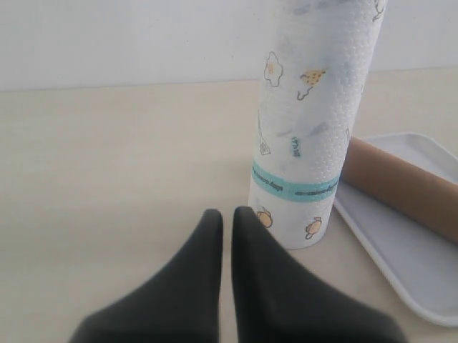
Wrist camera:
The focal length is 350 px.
**What horizontal direction, left or right, takes the paper towel roll to the glossy white tray at 416,259 in this picture?**
right

**Is it left or right that the cardboard tube needs to move in order to be horizontally centred in the image?**
left

**I need the image direction: is the cardboard tube up or down from the glossy white tray at 416,259 in this shot?**
up

**Retreating from the paper towel roll: gripper down or up in the image?**
down

**Is the cardboard tube supposed to come closer to the camera or go farther from the camera to get to the paper towel roll?**
closer

